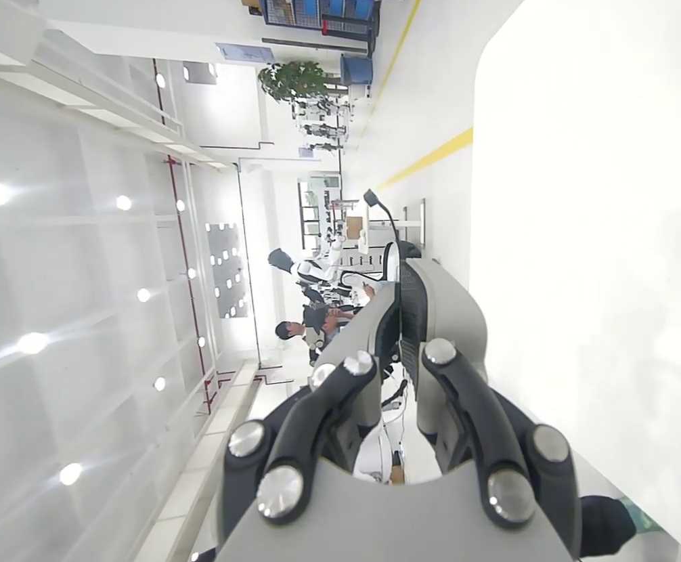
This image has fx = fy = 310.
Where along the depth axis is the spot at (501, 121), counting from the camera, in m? 0.44 metres
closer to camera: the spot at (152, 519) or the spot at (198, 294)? the spot at (152, 519)
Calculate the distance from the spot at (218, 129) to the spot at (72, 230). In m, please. 3.28 metres
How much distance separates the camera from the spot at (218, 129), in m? 6.77 metres
